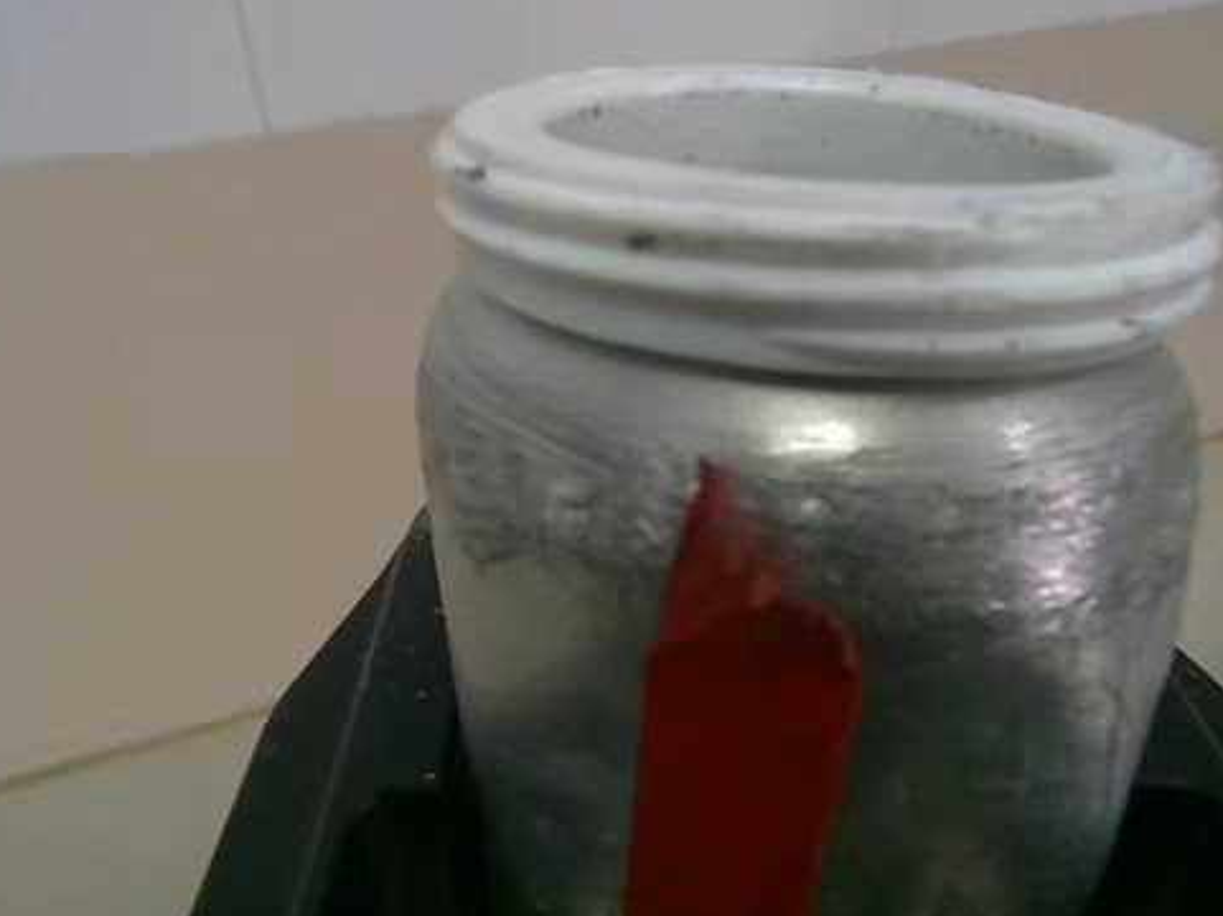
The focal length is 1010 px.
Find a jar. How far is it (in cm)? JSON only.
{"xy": [858, 375], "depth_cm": 5.3}
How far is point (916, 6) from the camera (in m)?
0.621
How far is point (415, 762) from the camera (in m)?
0.060
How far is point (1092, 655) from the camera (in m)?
0.055
